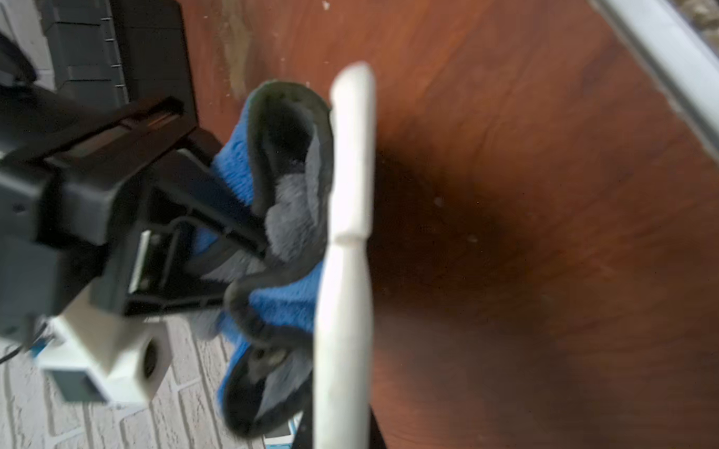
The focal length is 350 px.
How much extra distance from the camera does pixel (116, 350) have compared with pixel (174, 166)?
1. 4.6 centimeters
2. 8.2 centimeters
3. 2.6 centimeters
1.

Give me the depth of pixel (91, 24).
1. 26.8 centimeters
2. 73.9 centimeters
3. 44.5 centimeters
3.

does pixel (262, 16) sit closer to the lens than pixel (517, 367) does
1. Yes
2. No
2.

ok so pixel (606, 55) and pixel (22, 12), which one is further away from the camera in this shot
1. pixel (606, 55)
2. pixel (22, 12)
2.

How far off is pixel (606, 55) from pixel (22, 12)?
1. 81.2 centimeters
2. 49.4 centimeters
1.

